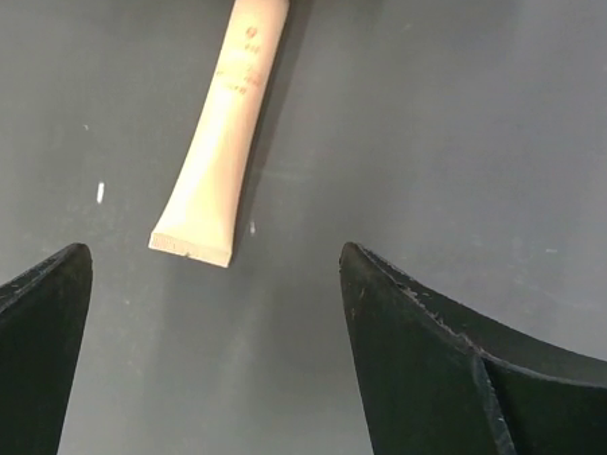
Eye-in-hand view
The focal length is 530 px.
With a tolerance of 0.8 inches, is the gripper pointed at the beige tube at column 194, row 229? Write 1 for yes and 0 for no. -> 0
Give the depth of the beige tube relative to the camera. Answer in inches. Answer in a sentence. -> The camera is 7.6 inches from the beige tube.
